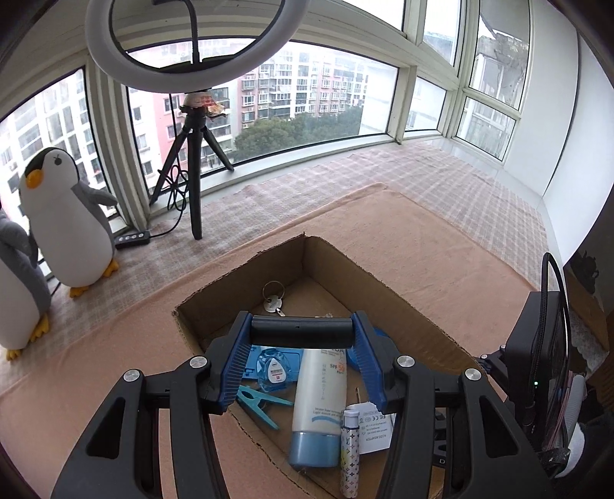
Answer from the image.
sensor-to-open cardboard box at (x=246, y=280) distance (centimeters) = 22.8
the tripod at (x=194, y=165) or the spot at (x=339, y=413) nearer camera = spot at (x=339, y=413)
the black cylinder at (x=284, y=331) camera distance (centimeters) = 10.7
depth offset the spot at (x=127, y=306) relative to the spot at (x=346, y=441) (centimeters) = 10.7
